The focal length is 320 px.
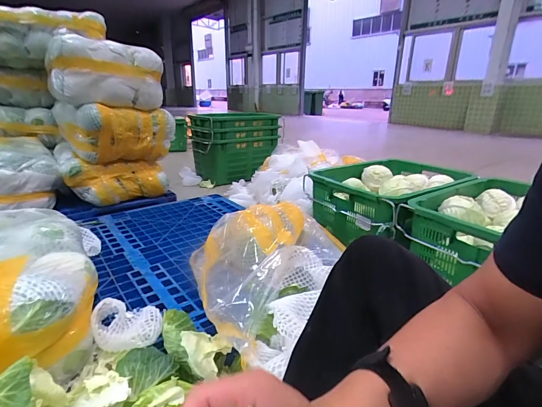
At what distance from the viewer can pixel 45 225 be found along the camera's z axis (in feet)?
2.693

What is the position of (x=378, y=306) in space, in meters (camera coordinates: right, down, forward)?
(0.195, 0.187, 0.578)

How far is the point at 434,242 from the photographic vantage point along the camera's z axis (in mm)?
992

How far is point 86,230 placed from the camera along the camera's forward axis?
1.191m

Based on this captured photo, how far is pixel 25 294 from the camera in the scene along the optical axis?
540 mm

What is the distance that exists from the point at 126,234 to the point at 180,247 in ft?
0.849

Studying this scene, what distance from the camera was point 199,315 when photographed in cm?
82.5

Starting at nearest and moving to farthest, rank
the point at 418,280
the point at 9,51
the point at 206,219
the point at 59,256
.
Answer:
the point at 418,280 < the point at 59,256 < the point at 206,219 < the point at 9,51

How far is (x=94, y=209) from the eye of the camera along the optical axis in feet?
5.107

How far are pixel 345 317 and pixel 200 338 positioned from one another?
13.66 inches

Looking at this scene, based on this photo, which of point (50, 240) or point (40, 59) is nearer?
point (50, 240)

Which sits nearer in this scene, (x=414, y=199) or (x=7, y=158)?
(x=414, y=199)

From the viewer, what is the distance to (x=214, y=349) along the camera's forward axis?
2.400 ft

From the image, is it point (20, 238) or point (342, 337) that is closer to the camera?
point (342, 337)

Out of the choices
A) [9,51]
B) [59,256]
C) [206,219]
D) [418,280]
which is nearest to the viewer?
[418,280]

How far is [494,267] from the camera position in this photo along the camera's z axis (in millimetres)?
327

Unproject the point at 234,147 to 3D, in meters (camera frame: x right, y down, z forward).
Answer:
(-0.271, -0.410, 2.333)

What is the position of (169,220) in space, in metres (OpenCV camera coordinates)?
(-0.452, 0.075, 1.420)

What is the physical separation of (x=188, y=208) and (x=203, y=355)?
0.932 m

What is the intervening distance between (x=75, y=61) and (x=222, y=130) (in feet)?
3.250

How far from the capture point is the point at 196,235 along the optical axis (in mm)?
1277

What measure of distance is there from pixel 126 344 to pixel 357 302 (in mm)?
474

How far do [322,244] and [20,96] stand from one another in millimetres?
2091
